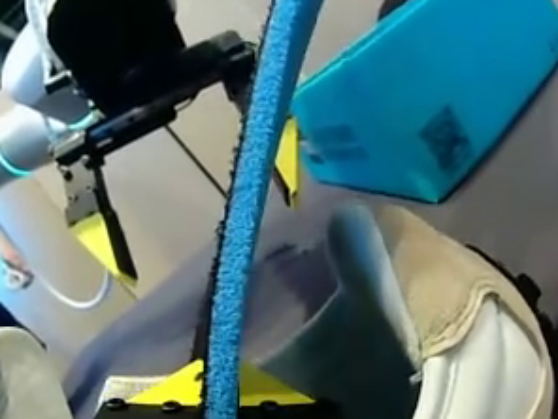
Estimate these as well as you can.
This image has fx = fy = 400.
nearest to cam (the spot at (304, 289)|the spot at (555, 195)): The spot at (555, 195).
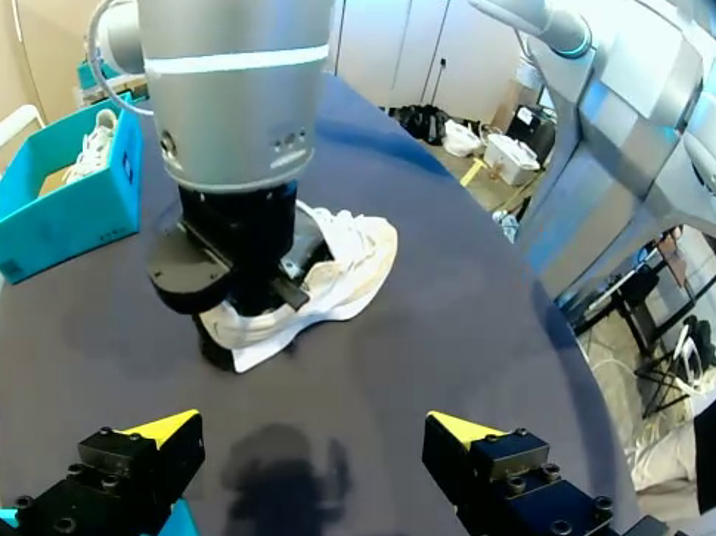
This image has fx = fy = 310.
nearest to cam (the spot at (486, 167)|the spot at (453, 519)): The spot at (453, 519).
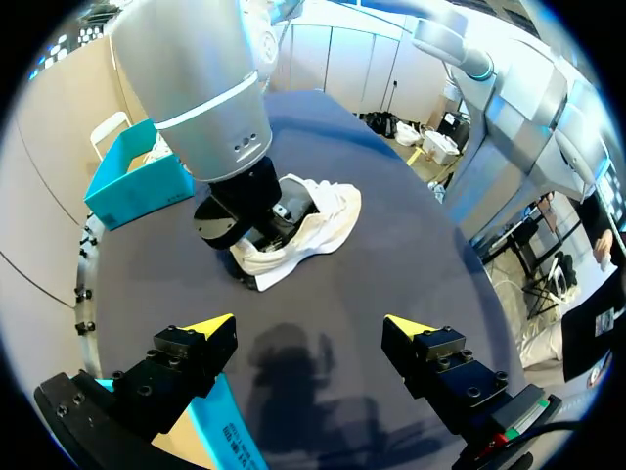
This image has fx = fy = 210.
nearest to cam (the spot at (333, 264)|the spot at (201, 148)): The spot at (201, 148).
